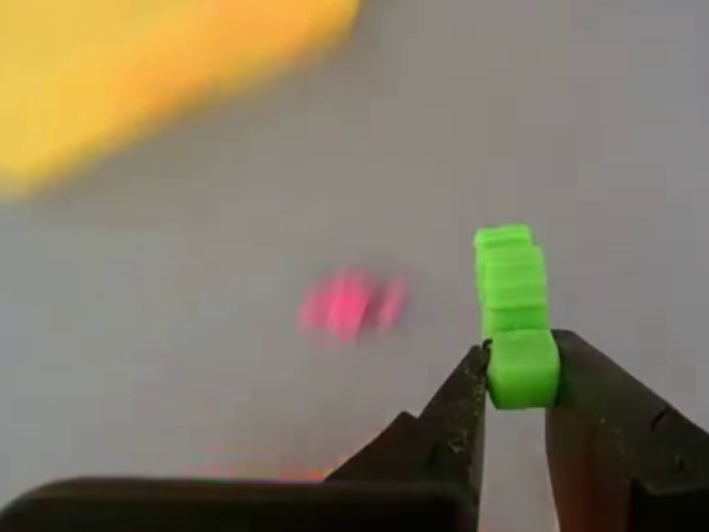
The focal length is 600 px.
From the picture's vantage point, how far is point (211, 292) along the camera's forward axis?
0.770ft

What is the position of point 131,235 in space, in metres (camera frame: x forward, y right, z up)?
(0.244, -0.085, 0.012)

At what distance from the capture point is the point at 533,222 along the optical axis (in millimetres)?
209

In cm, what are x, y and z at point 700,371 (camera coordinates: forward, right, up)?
(19.2, 11.8, -3.6)

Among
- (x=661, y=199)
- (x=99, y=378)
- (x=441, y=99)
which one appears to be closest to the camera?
(x=661, y=199)

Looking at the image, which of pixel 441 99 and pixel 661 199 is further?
pixel 441 99

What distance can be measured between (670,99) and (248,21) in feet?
0.476

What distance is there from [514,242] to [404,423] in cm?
4.5

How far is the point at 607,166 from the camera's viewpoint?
0.668 ft

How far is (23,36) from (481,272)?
0.241 m

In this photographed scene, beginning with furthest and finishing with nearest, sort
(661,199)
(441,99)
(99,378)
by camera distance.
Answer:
(99,378) → (441,99) → (661,199)

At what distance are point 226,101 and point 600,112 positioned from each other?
0.140 meters

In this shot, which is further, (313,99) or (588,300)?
(313,99)

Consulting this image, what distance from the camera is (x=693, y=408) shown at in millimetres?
192

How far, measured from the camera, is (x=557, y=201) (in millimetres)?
207

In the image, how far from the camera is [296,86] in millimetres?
233

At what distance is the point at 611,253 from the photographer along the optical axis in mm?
201

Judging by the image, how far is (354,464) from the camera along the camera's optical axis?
6.3 centimetres

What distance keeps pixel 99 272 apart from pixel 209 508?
8.94 inches

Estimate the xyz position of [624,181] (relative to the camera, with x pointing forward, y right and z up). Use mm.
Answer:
(202, 95, 30)

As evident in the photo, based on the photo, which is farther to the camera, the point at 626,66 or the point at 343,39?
the point at 343,39

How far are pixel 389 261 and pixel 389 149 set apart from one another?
0.136ft

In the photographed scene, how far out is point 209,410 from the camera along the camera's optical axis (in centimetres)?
23.1
